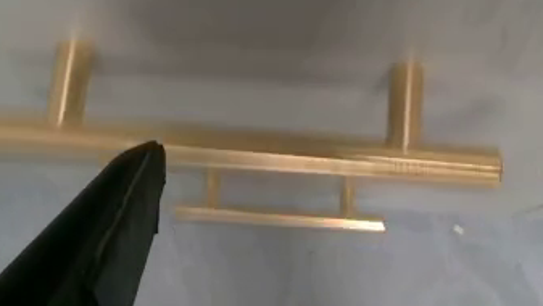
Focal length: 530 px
- Say the depth of pixel 493,287.
- 50.6 centimetres.
- For this image, determine the depth of pixel 279,285.
- 52.5 centimetres.
- I want to know how far pixel 195,285 is from the camera.
- 53.3 centimetres.
- what depth is pixel 356,300 at
- 51.4 centimetres.
- What's the z-distance of pixel 244,303 from the camera?
- 52.4 centimetres.
- So how far away from us is pixel 400,253 in this picture?
- 52.2 centimetres.
- please estimate depth for pixel 190,295
- 53.1 centimetres.
